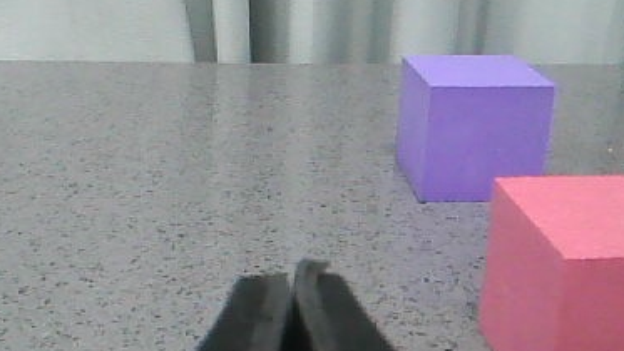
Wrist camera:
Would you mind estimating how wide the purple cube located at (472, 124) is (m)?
Around 0.078m.

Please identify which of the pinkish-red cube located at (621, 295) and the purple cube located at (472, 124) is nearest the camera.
The pinkish-red cube.

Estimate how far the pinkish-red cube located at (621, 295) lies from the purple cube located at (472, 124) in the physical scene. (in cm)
Around 16.7cm.

